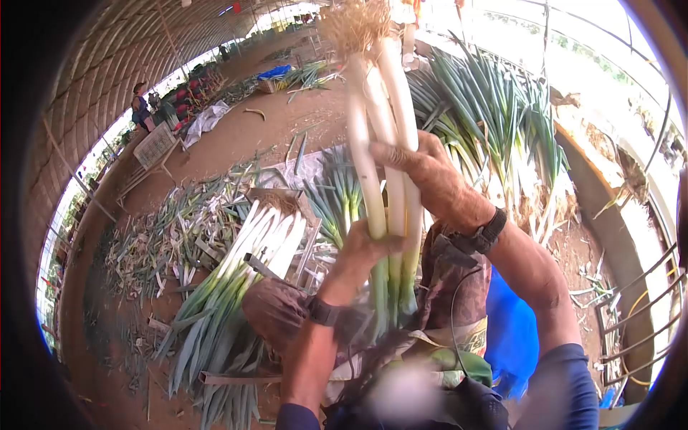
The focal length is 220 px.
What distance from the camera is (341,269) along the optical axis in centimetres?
30.9

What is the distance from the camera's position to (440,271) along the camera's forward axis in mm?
435

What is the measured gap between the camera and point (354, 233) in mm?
336

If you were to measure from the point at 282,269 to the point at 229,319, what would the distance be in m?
0.287

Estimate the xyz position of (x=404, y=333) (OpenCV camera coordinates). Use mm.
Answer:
(109, 276, 470)

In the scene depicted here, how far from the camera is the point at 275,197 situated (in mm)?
853

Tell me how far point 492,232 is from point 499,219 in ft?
0.060

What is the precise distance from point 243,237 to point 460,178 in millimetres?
801

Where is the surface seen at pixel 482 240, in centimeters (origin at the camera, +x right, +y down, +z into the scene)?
(14.7, 2.6, 23.4)

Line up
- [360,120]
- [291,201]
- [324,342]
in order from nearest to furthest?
[360,120] < [324,342] < [291,201]

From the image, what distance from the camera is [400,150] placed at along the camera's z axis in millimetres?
233

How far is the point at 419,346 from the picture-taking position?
0.430 m

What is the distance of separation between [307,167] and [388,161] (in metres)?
1.339

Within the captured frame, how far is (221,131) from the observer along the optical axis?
221.1 cm

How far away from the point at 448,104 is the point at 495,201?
1.699 ft

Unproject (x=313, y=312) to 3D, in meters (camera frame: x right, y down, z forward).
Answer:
(-0.069, 0.143, 0.309)

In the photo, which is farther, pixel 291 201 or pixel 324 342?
pixel 291 201

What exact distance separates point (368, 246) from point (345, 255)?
0.037 metres

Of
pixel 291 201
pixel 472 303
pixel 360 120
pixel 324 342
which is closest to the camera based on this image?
pixel 360 120

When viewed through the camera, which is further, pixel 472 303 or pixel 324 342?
pixel 472 303

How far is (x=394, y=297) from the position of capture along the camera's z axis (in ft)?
1.332

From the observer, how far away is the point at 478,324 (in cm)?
38.8
